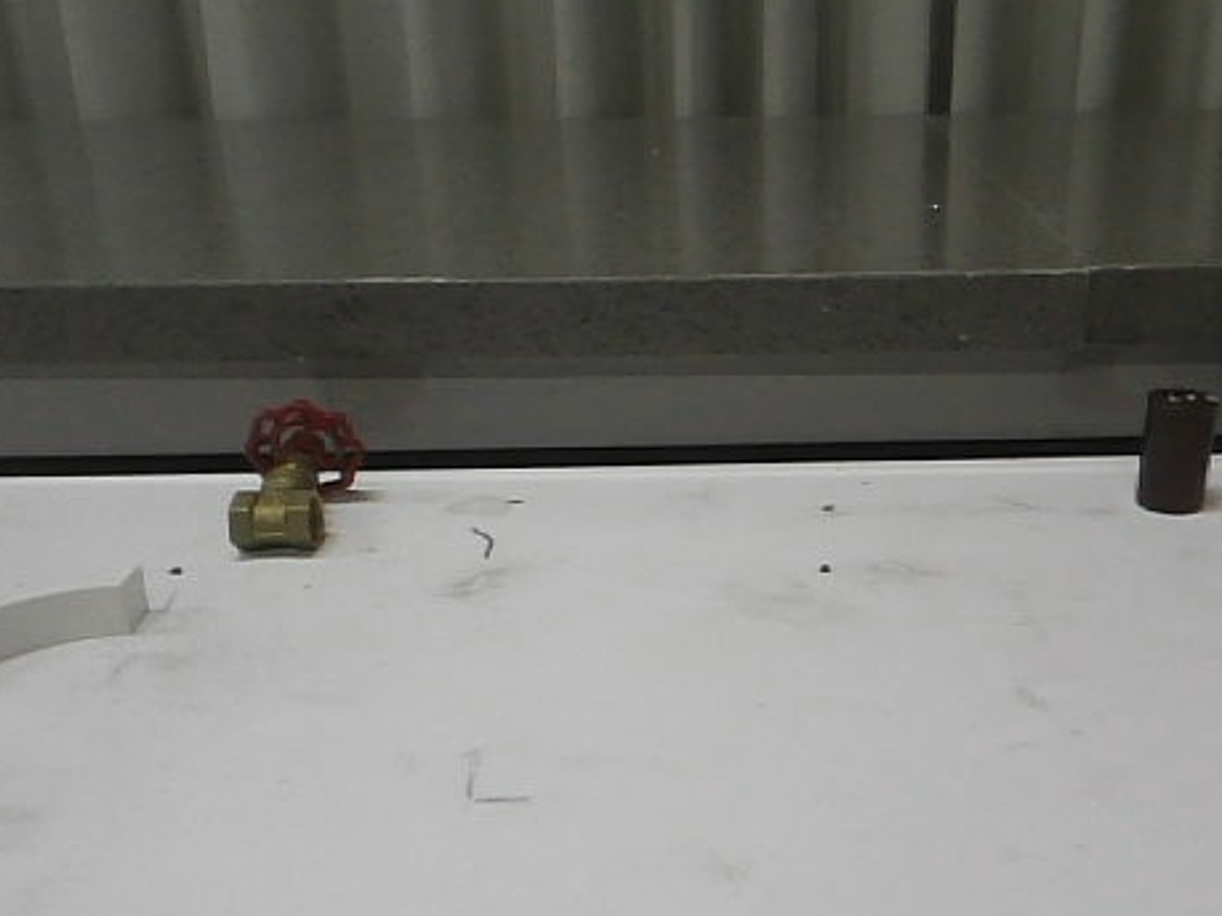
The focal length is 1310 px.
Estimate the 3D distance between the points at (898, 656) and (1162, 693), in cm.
9.3
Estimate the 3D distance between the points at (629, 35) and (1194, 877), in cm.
108.7
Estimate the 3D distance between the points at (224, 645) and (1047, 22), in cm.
105.4
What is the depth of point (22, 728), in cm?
44.2
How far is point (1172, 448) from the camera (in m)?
0.577
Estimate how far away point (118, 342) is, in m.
0.628
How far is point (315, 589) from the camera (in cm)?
53.9
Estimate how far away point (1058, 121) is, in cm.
127.2
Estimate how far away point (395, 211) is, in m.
1.331
